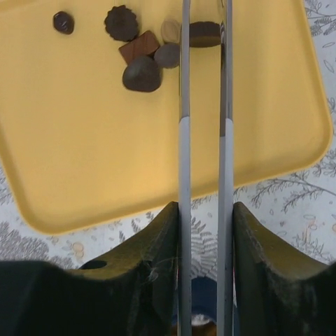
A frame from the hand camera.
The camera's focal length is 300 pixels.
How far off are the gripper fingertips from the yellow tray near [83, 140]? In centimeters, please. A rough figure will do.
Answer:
19 cm.
